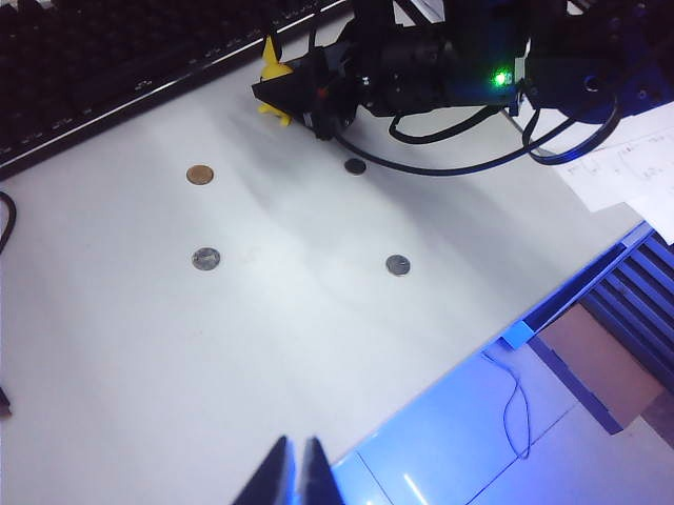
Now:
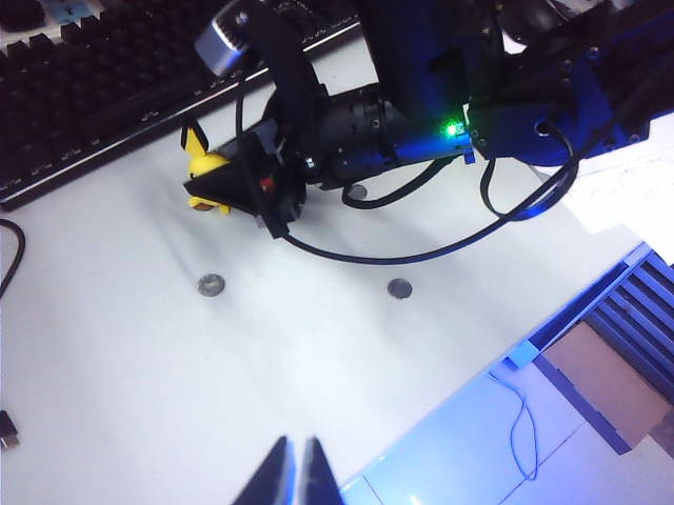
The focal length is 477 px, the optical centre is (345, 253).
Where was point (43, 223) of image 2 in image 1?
[34, 194]
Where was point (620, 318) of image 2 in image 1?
[616, 300]
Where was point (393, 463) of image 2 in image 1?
[387, 440]
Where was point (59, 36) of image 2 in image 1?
[50, 2]
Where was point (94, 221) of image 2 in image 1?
[86, 192]
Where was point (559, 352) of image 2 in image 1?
[554, 334]
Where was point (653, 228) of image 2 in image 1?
[655, 207]
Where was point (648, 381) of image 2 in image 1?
[641, 363]
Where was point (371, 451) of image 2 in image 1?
[366, 426]
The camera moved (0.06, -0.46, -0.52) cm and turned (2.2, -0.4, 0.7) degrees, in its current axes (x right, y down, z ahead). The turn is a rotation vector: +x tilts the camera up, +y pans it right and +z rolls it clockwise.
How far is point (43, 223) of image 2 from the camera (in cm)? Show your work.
Same point in image 1: (34, 194)
Lens distortion: small
With the camera's turn undone = (34, 194) rotated by (-2.2, 0.4, -0.7) degrees = (39, 216)
Parallax in y = 216 - 223 = -7 px, too small to triangulate
Depth ≈ 35.8 cm
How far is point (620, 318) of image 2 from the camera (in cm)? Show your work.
Same point in image 1: (616, 300)
Lens distortion: small
With the camera's turn undone = (616, 300) rotated by (-2.2, 0.4, -0.7) degrees = (622, 315)
Parallax in y = 315 - 318 = -3 px, too small to triangulate
Depth ≈ 106.5 cm
